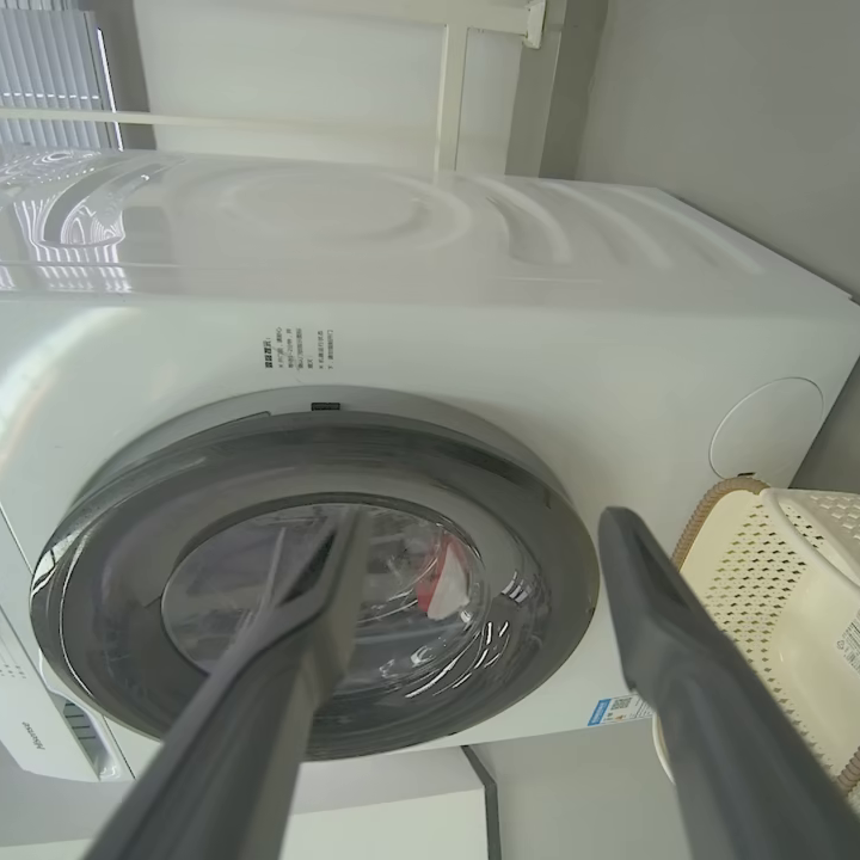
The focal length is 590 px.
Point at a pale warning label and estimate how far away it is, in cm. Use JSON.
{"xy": [299, 348], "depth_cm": 37.9}
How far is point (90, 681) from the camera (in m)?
0.47
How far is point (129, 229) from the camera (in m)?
0.43
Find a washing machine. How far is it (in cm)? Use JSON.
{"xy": [117, 360], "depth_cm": 36.3}
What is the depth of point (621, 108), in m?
0.84
